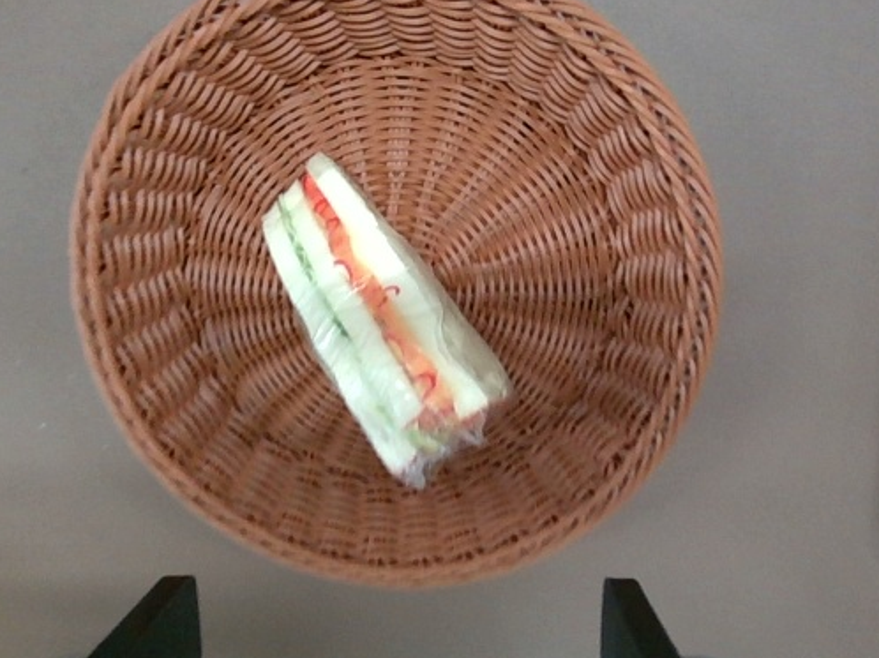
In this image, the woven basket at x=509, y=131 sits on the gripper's right.
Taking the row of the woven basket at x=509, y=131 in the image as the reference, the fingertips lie below it.
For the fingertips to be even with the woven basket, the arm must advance 7.3 inches.
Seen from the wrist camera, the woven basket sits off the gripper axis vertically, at 5.4 inches up.
